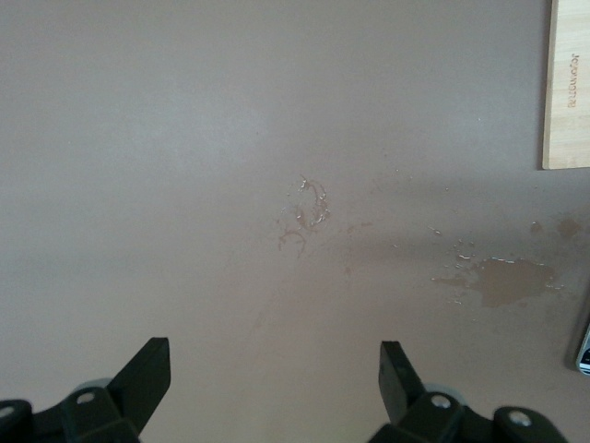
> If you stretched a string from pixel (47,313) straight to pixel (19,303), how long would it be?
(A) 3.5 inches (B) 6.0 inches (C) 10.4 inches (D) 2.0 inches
D
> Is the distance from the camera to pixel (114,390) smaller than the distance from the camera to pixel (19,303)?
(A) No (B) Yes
B
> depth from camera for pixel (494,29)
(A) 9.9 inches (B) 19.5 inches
B
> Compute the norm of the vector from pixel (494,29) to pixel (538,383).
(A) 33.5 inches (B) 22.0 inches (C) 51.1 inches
B
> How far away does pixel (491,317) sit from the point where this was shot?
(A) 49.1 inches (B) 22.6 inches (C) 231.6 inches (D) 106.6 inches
B
